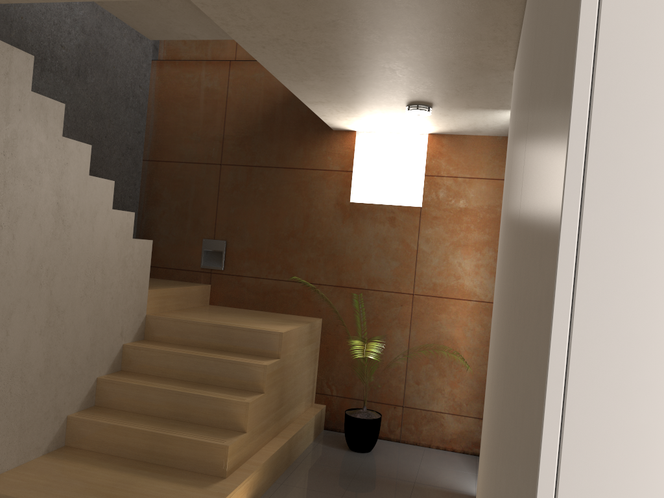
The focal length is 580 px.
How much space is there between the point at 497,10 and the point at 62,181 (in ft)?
7.97

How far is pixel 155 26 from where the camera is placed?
3661 mm

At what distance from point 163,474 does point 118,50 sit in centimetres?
349

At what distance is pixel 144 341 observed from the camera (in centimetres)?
409

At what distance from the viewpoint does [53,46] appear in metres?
4.14

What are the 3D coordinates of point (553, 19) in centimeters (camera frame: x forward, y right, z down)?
(98, 38, -39)

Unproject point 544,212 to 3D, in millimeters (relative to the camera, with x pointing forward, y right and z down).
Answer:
(844, 312, -54)

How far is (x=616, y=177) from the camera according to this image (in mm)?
645

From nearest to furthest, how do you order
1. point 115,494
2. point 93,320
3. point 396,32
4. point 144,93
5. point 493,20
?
1. point 493,20
2. point 396,32
3. point 115,494
4. point 93,320
5. point 144,93

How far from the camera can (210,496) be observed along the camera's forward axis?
2.93 metres

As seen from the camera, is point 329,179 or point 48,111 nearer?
point 48,111

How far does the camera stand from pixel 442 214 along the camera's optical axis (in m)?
4.63

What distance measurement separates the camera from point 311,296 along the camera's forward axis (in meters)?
4.89

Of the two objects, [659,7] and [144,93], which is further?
[144,93]

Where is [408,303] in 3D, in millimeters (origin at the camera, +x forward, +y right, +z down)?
(4684, 626, 441)

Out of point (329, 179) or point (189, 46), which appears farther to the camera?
point (189, 46)

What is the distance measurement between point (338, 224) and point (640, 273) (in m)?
4.23

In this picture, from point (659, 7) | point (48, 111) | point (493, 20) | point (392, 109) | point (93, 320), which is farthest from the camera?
point (392, 109)

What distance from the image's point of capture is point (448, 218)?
462cm

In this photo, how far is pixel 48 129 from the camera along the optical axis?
3086 mm

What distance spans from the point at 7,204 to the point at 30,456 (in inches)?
54.9

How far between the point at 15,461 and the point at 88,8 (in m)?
3.31

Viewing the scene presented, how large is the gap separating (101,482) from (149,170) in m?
3.06
